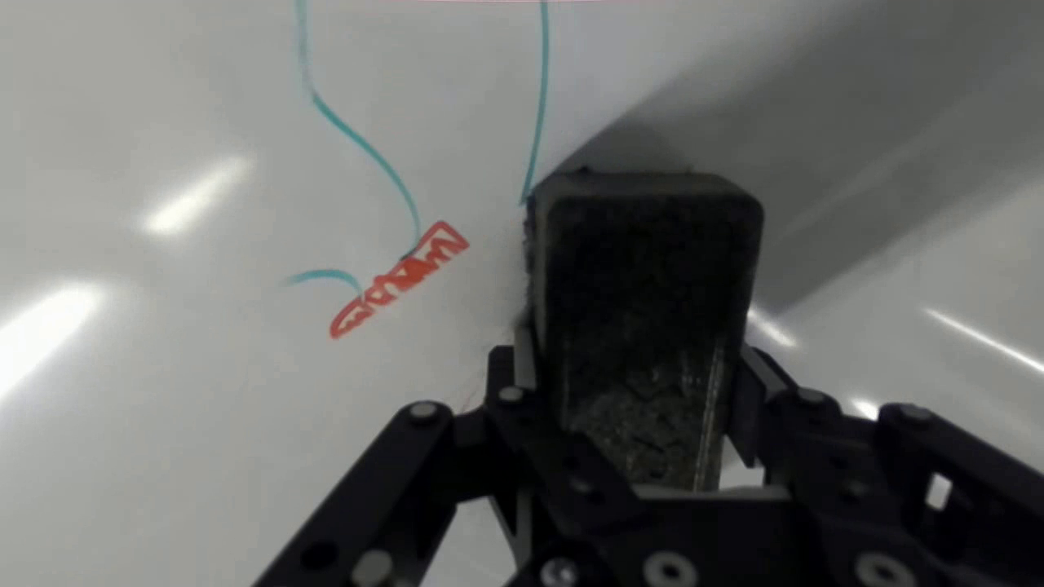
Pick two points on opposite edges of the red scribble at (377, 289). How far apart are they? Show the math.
Actual size ~ 4.3 cm
Opposite edges: (331, 323), (457, 232)
Size in pixels = sqrt((457 - 331)**2 + (323 - 232)**2) = 155 px
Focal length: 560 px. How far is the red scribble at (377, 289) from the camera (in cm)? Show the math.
Distance = focal length * actual size / size in pixels = 560 * 4.3 / 155 = 15.5 cm
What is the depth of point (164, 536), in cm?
17.1
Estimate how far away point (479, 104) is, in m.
0.135
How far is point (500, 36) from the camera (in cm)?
13.0
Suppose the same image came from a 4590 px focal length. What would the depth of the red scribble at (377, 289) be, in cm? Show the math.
Distance = focal length * actual size / size in pixels = 4590 * 4.3 / 155 = 127.3 cm
